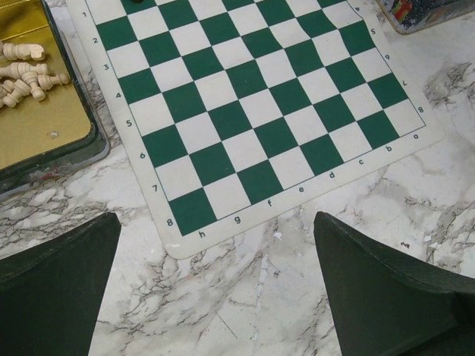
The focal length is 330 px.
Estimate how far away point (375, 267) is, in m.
0.09
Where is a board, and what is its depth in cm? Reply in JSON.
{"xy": [267, 103], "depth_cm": 36.2}
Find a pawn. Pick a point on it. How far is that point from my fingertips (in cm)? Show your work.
Where the fingertips would meet: at (215, 219), depth ≈ 14.9 cm
Pawn: at (30, 78), depth ≈ 32.8 cm
Forward = object depth - fingertip depth = 32.8 - 14.9 = 17.9 cm
Right of the fingertips ≈ -19.5 cm
Down from the fingertips ≈ -11.9 cm
Distance = √(forward² + right² + down²) = √(17.9² + (-19.5)² + (-11.9)²) = 29.0 cm
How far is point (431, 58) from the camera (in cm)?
39.8
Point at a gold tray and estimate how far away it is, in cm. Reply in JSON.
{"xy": [35, 127], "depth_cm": 33.1}
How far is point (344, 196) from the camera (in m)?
0.34
